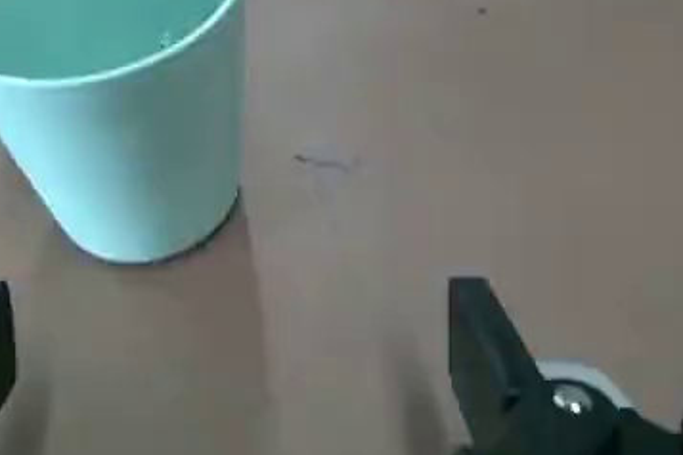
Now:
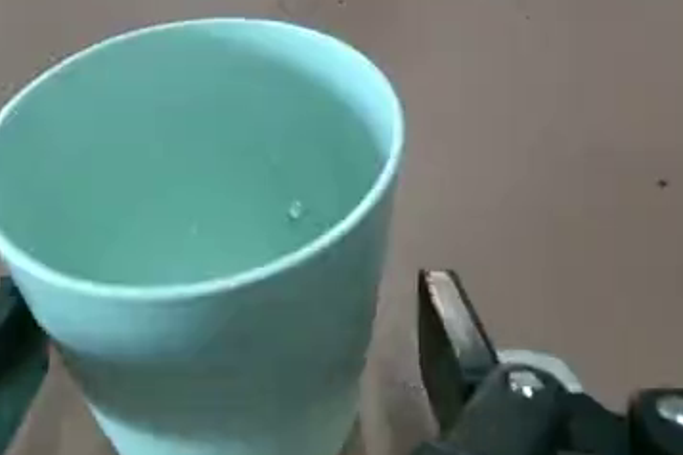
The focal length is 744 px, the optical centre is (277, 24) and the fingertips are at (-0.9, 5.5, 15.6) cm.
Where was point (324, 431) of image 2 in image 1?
[211, 189]
